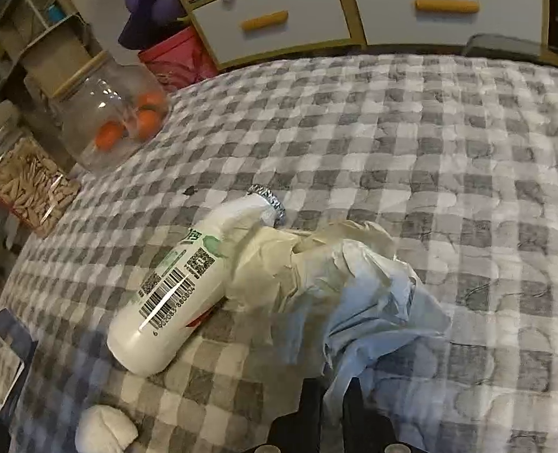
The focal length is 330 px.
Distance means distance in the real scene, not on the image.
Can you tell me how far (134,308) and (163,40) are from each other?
0.941 m

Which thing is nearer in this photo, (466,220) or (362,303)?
(362,303)

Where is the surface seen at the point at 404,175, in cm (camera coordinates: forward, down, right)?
(18.3, -3.2, 7.0)

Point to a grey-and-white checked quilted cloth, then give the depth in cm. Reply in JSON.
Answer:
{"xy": [519, 204], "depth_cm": 14.3}

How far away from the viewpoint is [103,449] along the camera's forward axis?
125 millimetres

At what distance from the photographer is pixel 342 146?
220 mm

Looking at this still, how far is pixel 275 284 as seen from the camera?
0.377 ft

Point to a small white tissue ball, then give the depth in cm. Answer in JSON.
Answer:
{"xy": [104, 438], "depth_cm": 12.8}

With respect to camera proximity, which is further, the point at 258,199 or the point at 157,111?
the point at 157,111

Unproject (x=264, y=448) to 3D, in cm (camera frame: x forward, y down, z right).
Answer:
(6.9, 5.4, -0.5)

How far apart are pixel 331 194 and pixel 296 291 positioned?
0.321ft

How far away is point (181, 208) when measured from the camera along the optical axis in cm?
23.6

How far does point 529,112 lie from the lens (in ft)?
0.604

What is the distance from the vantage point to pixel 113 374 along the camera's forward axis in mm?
168

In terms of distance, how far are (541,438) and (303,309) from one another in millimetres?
104

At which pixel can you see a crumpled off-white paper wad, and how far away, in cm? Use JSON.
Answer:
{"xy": [346, 285], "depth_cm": 10.2}

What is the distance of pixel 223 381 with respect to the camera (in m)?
0.145

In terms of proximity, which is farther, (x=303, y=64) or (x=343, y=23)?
(x=343, y=23)

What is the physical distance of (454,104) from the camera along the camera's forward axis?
212mm

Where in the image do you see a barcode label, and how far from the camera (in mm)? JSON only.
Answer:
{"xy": [178, 296], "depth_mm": 148}

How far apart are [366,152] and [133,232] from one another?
0.179 metres
